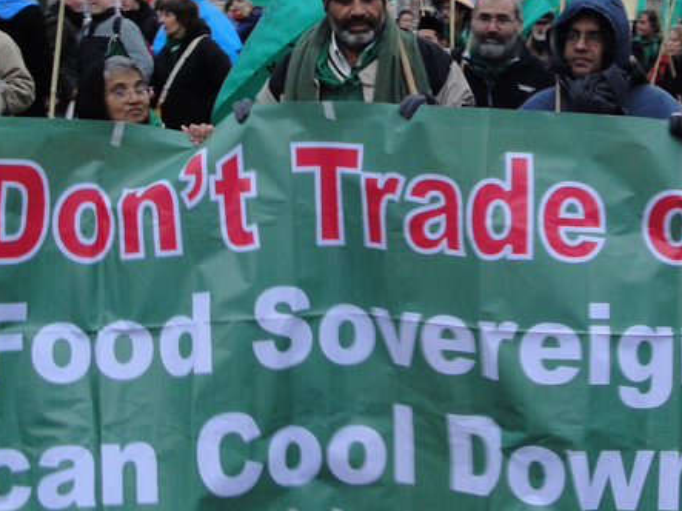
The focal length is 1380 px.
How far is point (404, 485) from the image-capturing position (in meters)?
4.48

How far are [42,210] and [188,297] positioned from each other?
0.56 m

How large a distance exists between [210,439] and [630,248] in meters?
1.47

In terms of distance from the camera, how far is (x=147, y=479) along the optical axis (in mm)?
4508

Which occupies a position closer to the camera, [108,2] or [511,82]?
[511,82]

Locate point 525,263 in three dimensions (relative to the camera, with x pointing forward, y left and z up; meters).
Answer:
(4.41, -0.59, -0.03)

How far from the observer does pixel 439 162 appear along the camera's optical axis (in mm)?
4494

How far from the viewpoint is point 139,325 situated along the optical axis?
4.57m

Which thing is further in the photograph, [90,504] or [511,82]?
[511,82]

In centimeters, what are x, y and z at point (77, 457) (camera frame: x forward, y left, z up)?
(452, 82, -63)

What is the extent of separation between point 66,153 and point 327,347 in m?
1.06

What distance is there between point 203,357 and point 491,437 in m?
0.96

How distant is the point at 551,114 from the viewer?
4.41 metres

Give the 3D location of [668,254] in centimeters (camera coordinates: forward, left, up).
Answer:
(435, -105, 0)

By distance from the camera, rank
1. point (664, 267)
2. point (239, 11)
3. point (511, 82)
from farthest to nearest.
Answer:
point (239, 11)
point (511, 82)
point (664, 267)

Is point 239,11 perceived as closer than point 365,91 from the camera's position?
No

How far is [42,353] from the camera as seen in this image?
4.57 metres

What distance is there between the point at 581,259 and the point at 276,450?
1.15m

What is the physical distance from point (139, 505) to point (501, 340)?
1251 mm

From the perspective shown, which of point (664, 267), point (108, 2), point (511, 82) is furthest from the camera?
point (108, 2)

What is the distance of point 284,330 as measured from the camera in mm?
4535

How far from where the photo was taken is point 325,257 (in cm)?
454

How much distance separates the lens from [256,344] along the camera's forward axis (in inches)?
178
